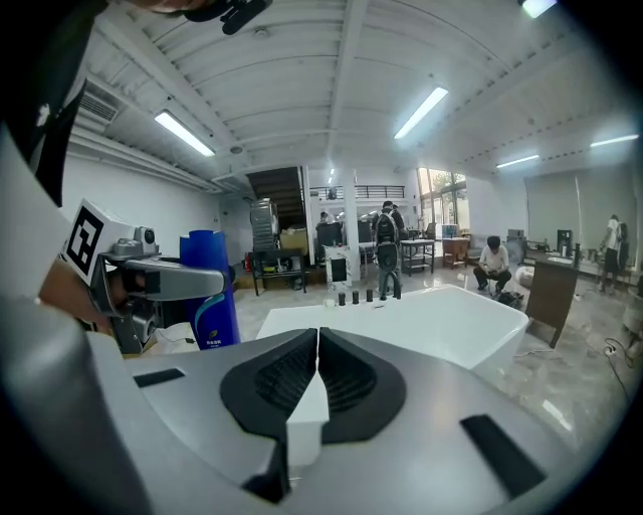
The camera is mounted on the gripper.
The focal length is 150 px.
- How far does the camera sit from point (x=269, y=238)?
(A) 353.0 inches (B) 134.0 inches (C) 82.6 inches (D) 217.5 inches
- B
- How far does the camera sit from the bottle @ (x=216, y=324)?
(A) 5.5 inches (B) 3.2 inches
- A
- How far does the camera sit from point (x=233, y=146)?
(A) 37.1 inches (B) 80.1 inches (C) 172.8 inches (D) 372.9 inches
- B
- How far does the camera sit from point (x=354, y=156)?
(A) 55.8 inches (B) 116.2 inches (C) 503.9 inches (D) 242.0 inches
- B
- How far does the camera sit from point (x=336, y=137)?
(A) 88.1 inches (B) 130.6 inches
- A
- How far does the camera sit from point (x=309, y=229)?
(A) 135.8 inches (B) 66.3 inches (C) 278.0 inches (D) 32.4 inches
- A
